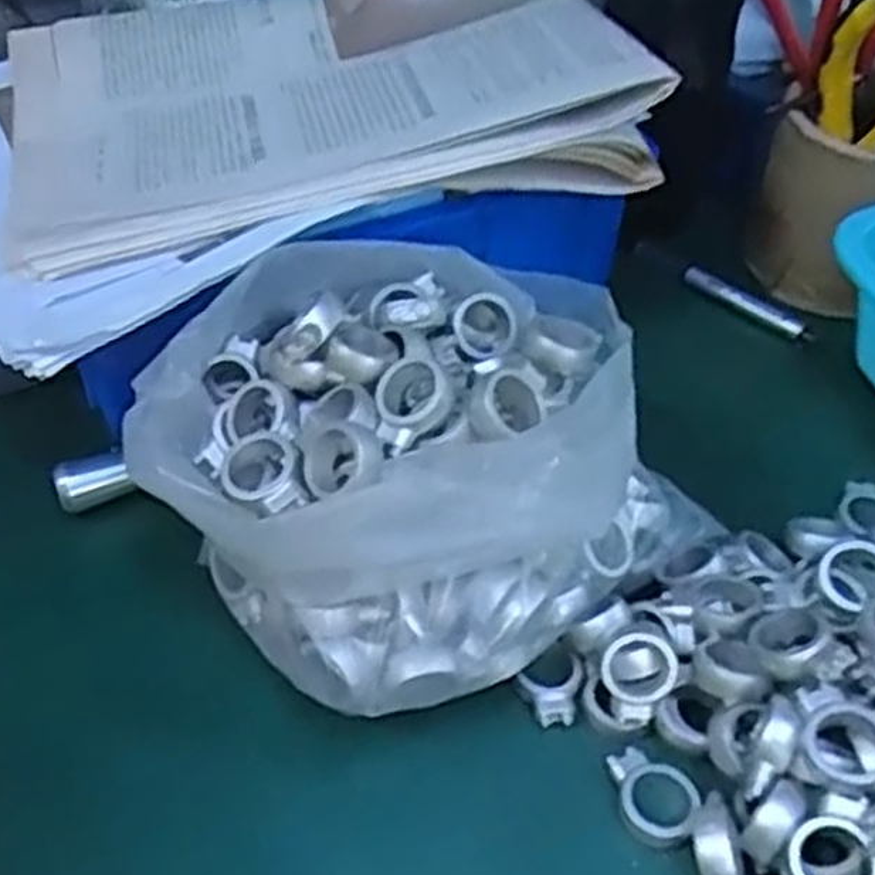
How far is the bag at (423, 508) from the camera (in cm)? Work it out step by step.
Edges: (216, 592), (620, 315)
Physical size ~ 18.2 cm
Apparent size = sqrt((620 - 216)**2 + (592 - 315)**2) = 490 px
Focal length ~ 1050 px
Depth = focal length * physical size / apparent size = 1050 * 18.2 / 490 = 39.0 cm
